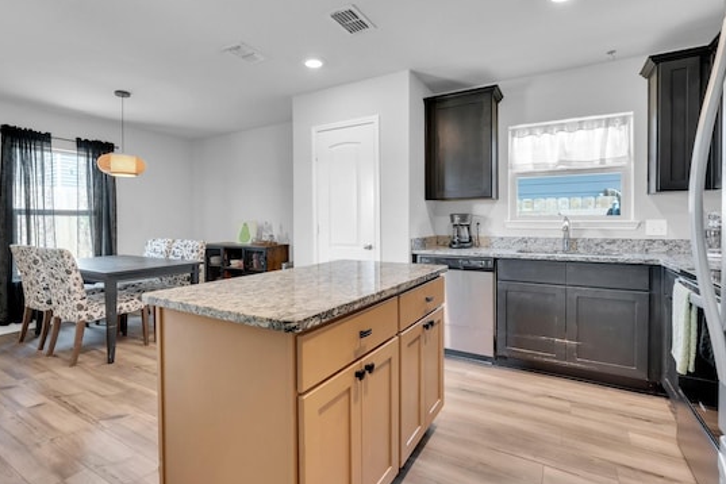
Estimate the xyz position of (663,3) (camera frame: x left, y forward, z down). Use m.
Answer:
(-1.83, 2.44, -1.46)

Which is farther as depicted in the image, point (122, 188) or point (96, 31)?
point (122, 188)

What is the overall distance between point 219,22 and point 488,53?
2023mm

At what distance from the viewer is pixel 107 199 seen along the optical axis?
16.3 ft

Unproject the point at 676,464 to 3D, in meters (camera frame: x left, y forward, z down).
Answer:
(-1.51, 1.96, 1.07)

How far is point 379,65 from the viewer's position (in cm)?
331

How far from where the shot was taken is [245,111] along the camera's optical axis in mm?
4716

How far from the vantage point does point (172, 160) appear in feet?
19.4

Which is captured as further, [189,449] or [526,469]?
[526,469]

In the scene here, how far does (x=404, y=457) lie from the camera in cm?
179

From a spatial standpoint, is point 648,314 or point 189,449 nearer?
point 189,449

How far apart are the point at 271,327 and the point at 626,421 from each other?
2381mm

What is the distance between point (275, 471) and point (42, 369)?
9.93 ft

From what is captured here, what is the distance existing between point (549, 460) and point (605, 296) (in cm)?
134

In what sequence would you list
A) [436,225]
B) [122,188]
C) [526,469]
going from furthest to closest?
[122,188] → [436,225] → [526,469]

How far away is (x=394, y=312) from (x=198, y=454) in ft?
2.86

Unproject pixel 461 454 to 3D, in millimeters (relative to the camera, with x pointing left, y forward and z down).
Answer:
(-492, 2011, 1068)

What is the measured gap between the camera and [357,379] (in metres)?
1.37

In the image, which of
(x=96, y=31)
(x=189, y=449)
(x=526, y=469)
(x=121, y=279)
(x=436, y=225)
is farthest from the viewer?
(x=436, y=225)

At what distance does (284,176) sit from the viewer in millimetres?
5439

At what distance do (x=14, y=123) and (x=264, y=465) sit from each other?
16.5ft

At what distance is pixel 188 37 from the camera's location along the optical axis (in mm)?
2749

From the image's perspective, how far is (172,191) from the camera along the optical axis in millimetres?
5921
